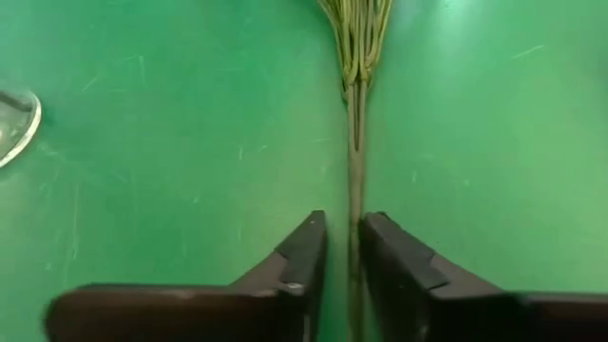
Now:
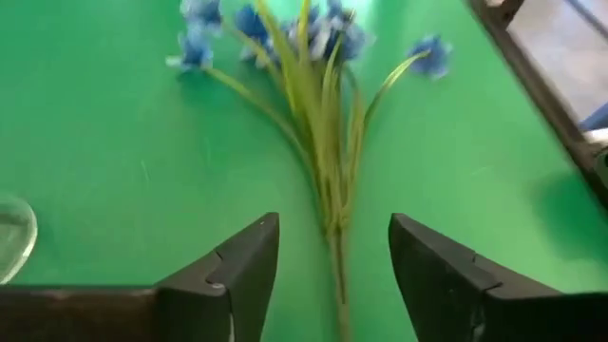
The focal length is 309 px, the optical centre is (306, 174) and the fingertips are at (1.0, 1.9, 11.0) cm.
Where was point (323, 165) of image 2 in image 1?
[347, 14]
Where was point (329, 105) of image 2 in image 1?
out of view
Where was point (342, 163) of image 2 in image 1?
[369, 12]
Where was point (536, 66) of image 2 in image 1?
out of view
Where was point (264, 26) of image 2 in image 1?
out of view
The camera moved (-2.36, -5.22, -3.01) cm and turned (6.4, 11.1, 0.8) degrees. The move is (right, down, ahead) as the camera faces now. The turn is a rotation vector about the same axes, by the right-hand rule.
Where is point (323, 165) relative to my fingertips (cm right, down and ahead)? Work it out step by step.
In image 1: (347, 14)
Lens distortion: small
Corrected for the turn = (347, 14) rotated by (-6.4, -11.1, -0.8) degrees = (284, 56)
Disparity in y = 56 - 165 = -109 px
Pixels from centre = 56 - 174 = -118 px
Depth = (focal length × move down - pixels from centre × move ahead) / disparity = (309 × (-5.22) - (-118) × (-3.01)) / (-109) = (-1612.98 - 355.18) / (-109) = -1968.16 / (-109) = 18.1 cm
Right of the camera = (x - centre x) × depth / focal length = (323 - 306) × 18.1 / 309 = 1.0 cm
Down from the camera = (y - centre y) × depth / focal length = (165 - 174) × 18.1 / 309 = -0.5 cm
Offset = (right, down, depth) - fingertips = (1.0, -0.5, 18.1) - (1.0, 1.9, 11.0) = (0.0, -2.4, 7.1) cm
Between the fingers? no
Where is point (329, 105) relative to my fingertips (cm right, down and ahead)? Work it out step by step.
In image 1: out of view, so can't triangulate
Depth ≈ 18.9 cm
Right of the camera = (x - centre x) × depth / focal length = (329 - 306) × 18.9 / 309 = 1.4 cm
Down from the camera = (y - centre y) × depth / focal length = (105 - 174) × 18.9 / 309 = -4.2 cm
Offset = (right, down, depth) - fingertips = (1.4, -4.2, 18.9) - (1.0, 1.9, 11.0) = (0.4, -6.1, 7.9) cm
Between the fingers? no
